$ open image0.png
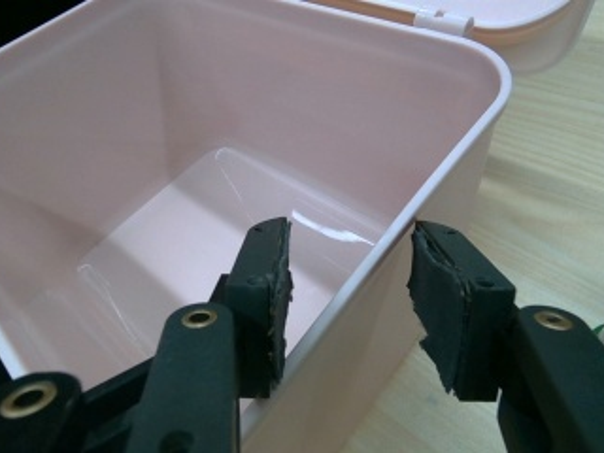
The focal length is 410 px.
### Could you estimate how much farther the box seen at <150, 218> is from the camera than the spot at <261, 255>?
8.1 inches.

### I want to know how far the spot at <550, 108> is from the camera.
11.2 inches.

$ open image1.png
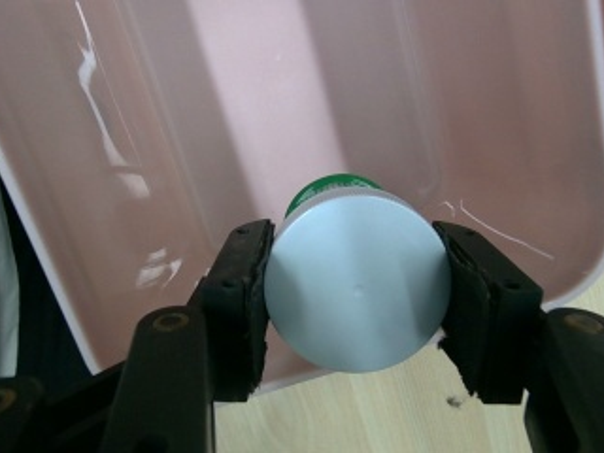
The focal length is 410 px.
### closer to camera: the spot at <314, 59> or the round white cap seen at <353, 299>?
The round white cap seen at <353, 299>.

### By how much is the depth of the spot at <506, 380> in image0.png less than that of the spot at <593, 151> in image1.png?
1.7 inches.

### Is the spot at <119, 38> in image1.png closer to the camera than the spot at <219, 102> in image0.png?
Yes.

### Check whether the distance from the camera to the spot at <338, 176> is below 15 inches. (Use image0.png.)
Yes.

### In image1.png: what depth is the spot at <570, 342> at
2.3 inches.

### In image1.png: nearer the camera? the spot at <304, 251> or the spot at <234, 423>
The spot at <304, 251>.

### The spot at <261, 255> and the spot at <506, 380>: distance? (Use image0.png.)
1.9 inches.

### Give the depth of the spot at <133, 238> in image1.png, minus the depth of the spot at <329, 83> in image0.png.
1.5 inches.

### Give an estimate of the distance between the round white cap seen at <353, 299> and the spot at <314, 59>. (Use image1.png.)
6.7 inches.

